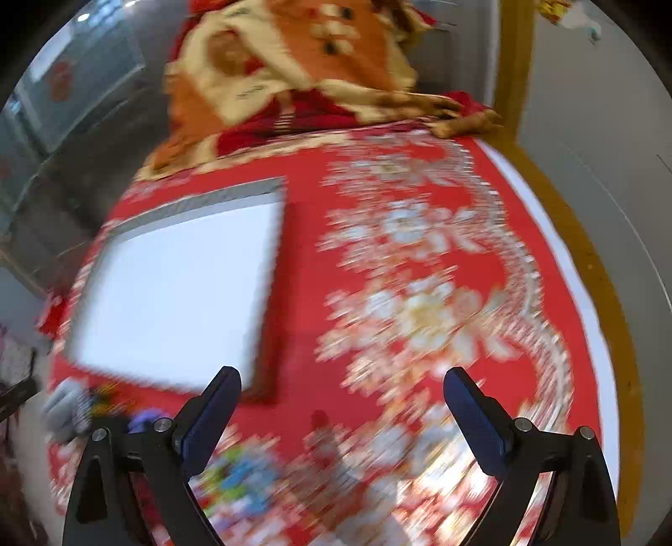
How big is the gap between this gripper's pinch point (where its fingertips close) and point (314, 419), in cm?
7.2

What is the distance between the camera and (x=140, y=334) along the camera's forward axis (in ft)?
0.74

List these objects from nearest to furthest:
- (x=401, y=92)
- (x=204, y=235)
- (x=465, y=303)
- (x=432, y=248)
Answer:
(x=465, y=303), (x=432, y=248), (x=204, y=235), (x=401, y=92)

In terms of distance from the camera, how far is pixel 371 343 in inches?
7.85

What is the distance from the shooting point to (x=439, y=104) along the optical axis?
0.35 meters

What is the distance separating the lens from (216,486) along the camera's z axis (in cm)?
15.0

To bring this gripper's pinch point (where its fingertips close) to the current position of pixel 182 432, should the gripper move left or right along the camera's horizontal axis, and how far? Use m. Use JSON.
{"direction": "left", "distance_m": 0.050}

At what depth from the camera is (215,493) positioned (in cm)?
14.7

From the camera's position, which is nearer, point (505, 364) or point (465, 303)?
point (505, 364)

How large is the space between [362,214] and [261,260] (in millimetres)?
117

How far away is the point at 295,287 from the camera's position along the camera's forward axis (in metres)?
0.23

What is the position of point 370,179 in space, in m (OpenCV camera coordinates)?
(0.040, -0.149, 0.300)

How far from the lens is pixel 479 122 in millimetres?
319

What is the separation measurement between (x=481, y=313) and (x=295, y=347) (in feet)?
0.52

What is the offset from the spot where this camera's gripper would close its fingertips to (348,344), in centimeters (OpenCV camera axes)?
(0.6, 0.0, 7.2)

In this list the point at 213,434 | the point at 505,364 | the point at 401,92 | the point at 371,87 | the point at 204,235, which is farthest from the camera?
the point at 371,87

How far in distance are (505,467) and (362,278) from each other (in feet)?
0.63

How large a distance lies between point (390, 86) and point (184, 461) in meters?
0.57

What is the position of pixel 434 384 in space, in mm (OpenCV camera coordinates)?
(71, 64, 176)

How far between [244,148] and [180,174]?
144mm

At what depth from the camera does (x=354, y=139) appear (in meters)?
0.36

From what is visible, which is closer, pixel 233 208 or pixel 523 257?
pixel 523 257

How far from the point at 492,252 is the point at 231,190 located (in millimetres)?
298

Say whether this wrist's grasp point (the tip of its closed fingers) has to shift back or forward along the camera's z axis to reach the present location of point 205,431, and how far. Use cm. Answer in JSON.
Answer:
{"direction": "back", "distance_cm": 5.7}

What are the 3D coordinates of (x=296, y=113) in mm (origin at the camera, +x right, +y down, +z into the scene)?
(-79, -347, 392)

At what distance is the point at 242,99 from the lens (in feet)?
1.25

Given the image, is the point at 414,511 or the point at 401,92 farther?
the point at 401,92
